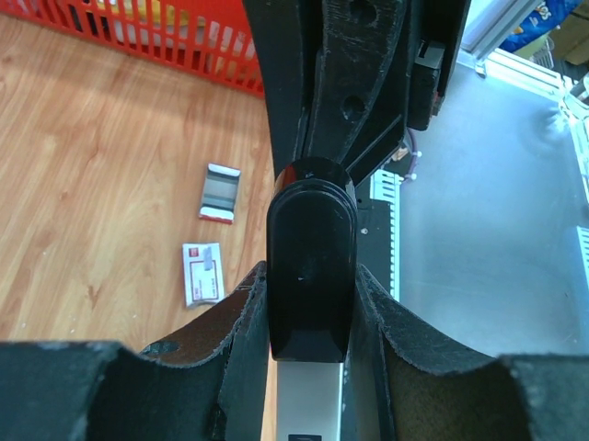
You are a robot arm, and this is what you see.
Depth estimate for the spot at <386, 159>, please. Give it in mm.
189 millimetres
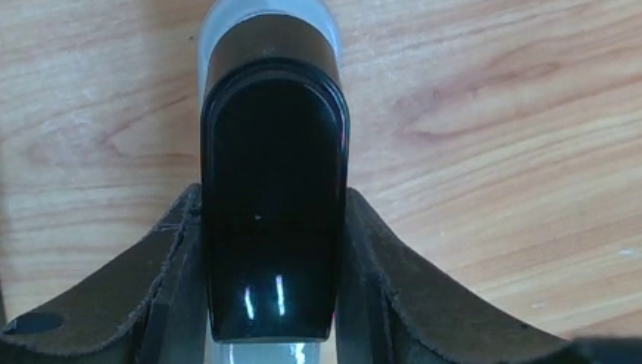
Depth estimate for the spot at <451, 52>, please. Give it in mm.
177 millimetres
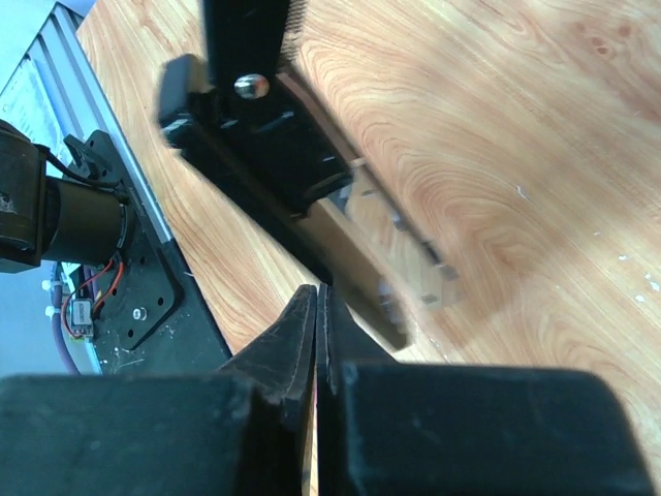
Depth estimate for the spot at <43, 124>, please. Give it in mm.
457 millimetres
